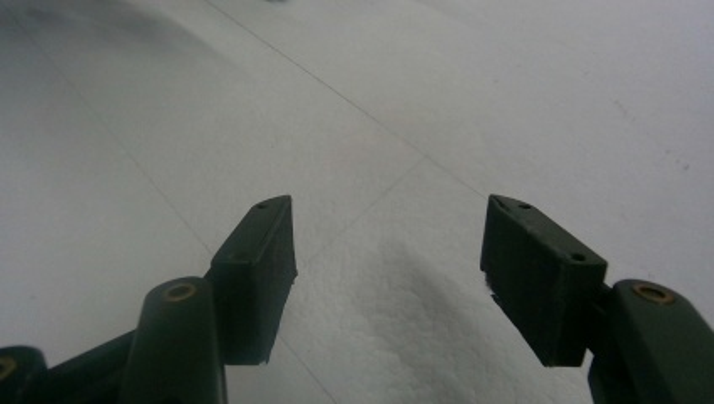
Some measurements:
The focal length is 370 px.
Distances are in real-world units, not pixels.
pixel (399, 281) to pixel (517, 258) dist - 5.6 cm
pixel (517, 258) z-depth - 8.3 cm
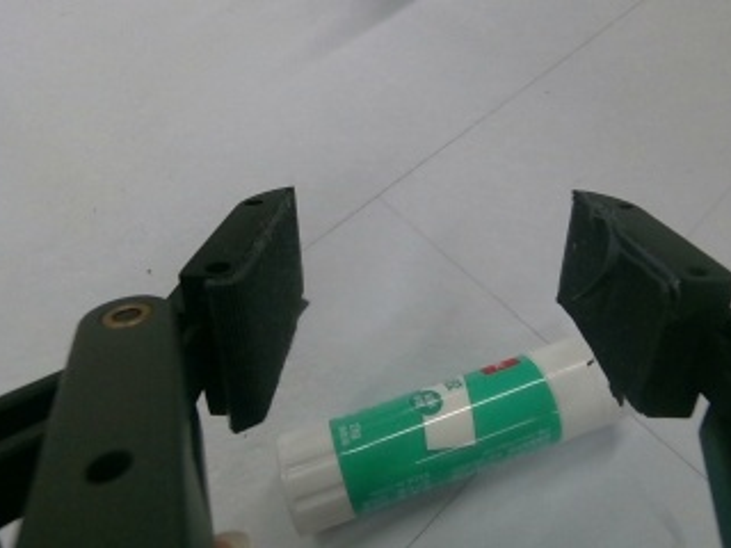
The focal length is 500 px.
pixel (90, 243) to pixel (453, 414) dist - 14.6 cm
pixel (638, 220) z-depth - 9.1 cm
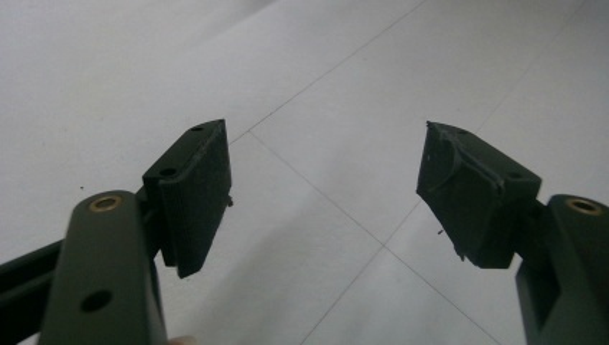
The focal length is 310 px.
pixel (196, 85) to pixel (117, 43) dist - 7.0 cm
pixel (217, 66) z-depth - 19.9 cm
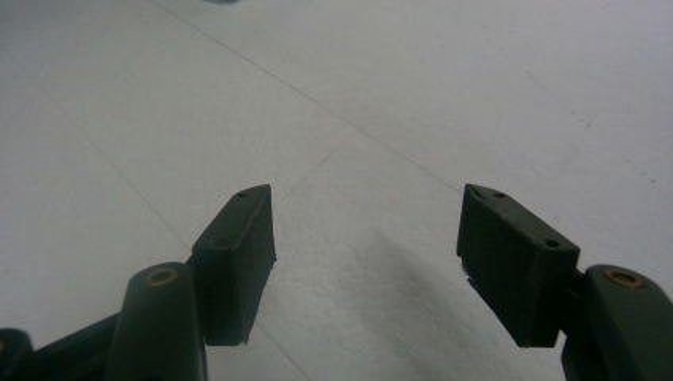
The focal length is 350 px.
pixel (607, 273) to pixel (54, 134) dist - 23.4 cm
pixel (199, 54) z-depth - 20.7 cm
